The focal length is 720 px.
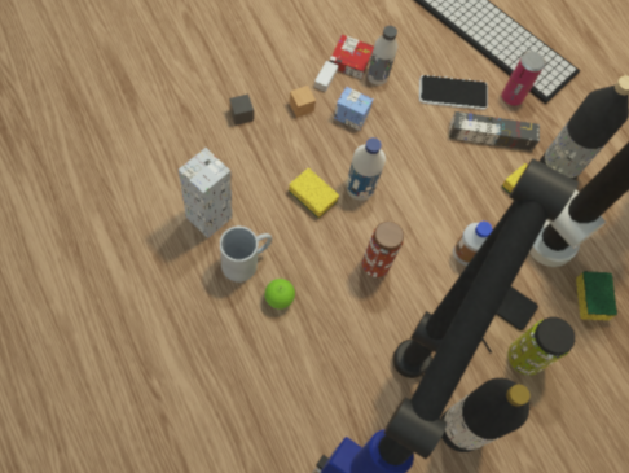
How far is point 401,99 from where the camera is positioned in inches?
65.75

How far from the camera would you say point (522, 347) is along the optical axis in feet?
4.455

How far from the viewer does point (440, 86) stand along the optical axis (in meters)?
1.684

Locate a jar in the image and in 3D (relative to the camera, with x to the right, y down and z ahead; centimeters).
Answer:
(541, 345), at (40.4, 19.4, 129.1)

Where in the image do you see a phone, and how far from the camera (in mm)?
(453,92), 1680 mm

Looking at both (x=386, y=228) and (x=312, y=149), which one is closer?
(x=386, y=228)

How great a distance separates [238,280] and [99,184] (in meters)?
0.370

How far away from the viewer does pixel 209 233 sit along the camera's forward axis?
1467 mm

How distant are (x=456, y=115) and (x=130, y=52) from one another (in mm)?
755

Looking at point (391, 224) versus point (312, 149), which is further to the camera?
point (312, 149)

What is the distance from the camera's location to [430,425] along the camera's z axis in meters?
0.869

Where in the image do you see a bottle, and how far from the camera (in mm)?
[365, 170], 1442 mm

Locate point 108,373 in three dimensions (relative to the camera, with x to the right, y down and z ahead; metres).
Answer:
(-0.395, 0.262, 1.346)

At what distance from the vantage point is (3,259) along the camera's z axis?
142.2cm

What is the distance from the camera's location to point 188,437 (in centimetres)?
131.1

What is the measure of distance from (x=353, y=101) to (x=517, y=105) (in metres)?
0.392

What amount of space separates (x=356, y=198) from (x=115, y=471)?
732 mm

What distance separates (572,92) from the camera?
172.0cm

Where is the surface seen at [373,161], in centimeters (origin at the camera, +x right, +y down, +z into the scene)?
(11.5, -14.7, 143.0)
